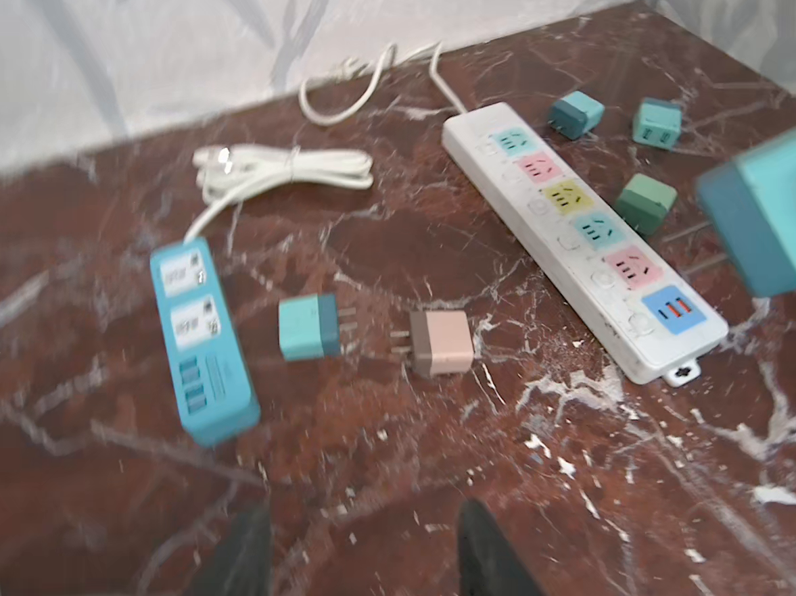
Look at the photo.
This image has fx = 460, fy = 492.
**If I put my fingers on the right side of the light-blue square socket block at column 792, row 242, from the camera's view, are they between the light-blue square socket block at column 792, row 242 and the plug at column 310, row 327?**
no

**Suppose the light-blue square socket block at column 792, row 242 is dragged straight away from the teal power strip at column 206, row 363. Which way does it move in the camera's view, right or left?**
right

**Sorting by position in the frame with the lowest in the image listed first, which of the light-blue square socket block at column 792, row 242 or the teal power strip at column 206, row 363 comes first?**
the teal power strip

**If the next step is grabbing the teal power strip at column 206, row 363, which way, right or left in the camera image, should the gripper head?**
left

